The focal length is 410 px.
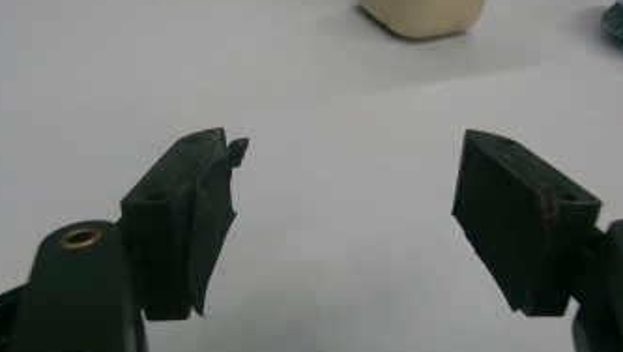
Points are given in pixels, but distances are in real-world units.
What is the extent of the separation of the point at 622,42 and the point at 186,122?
370 millimetres

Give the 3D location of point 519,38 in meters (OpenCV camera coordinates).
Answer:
(0.169, -0.112, 0.326)

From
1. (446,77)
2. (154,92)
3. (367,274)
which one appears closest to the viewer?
(367,274)

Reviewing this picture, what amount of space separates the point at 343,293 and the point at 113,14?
0.251 m

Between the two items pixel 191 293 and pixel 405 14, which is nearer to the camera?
pixel 191 293

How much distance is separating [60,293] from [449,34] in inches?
12.62

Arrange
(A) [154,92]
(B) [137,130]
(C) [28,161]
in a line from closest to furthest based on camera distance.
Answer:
(C) [28,161], (B) [137,130], (A) [154,92]

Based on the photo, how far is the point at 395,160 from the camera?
204mm

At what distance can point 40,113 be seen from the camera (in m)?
0.202

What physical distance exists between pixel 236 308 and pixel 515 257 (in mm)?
93

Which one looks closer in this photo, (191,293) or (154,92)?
(191,293)

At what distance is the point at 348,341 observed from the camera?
0.443ft

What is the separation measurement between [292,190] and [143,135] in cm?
7.8

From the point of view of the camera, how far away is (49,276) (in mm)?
64

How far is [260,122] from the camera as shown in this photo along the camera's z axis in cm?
21.4

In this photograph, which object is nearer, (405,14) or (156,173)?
(156,173)

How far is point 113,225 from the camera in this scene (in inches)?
2.99

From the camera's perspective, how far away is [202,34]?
275 millimetres

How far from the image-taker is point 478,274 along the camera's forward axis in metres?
0.160

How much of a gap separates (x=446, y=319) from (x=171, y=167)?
0.111 metres

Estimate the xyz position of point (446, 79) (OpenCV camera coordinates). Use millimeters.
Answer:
(89, -63, 266)

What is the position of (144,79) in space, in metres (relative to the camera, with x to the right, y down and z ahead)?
(-0.093, -0.054, 0.231)

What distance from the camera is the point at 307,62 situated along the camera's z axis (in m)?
0.263
